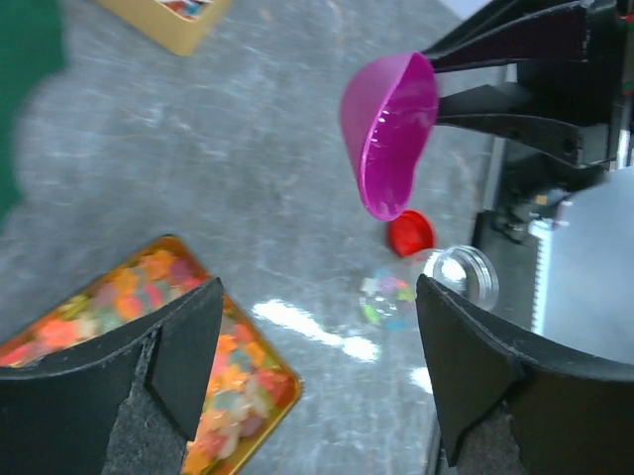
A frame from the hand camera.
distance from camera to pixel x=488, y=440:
82 millimetres.
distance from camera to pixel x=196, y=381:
116 millimetres.
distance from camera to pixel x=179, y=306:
110 millimetres.
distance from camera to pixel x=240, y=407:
322 millimetres.
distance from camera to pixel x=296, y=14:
495 millimetres.
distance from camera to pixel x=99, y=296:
302 millimetres.
